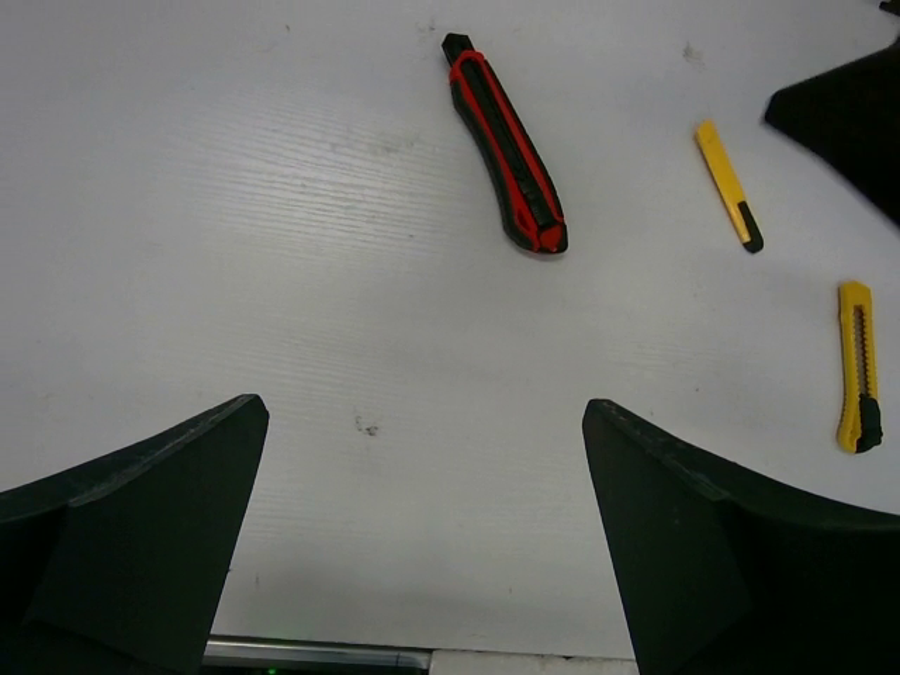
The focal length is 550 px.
The lateral move that lines the hand up with the red-and-black utility knife at pixel column 526, row 193 is 58 mm right.
Distance from the claw tips to the yellow utility knife at pixel column 861, row 418 is estimated at 402 mm.
The along-axis distance from the fingertips to the red-and-black utility knife at pixel column 526, row 193 works out to 224 mm.
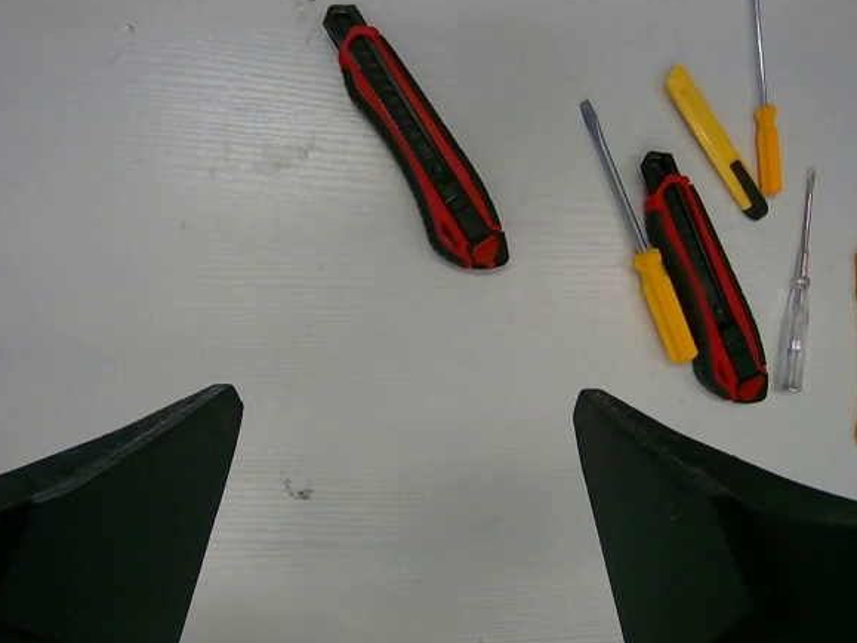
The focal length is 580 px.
The lateral move that lines the hand up with the screwdriver at pixel column 656, row 283 is 135 mm right.
The along-axis distance from the fingertips to the screwdriver at pixel column 656, row 283 works out to 149 mm.
